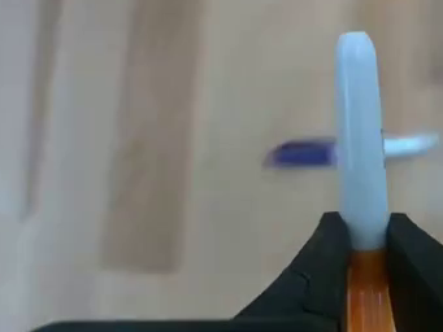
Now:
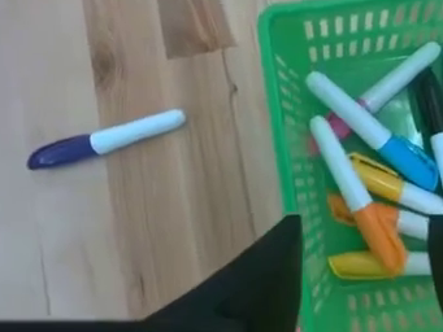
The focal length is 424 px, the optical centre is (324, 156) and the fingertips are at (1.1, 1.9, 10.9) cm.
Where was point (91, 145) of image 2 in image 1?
[329, 156]
